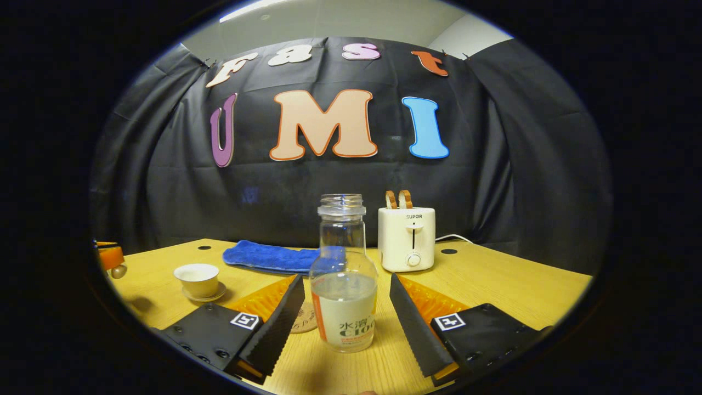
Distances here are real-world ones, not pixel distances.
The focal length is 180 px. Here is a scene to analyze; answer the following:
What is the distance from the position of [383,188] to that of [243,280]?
1.669ft

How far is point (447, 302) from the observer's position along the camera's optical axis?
0.295 feet

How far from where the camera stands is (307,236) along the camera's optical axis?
595 mm

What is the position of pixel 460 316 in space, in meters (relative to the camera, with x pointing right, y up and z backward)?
(0.059, -0.071, -0.062)

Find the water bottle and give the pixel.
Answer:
[343,291]

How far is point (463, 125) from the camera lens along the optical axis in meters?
0.58

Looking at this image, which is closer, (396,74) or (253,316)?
(253,316)

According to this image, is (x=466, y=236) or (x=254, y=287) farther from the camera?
(x=466, y=236)

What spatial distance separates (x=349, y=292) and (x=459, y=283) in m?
0.28

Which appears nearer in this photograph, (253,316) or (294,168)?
(253,316)

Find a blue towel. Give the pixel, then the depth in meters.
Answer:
(271, 256), 0.382 meters

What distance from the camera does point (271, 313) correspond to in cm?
7.9

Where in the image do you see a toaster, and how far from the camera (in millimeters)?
(406, 238), 359 millimeters

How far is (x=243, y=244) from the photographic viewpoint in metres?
0.46

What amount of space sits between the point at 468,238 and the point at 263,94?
110.1 cm

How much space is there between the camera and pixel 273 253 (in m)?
0.40

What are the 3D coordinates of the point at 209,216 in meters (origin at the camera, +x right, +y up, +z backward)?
(-0.596, -0.073, -0.550)

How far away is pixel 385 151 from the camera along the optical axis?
57.1 cm

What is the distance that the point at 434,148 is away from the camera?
572 mm

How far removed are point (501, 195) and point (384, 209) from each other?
0.60m
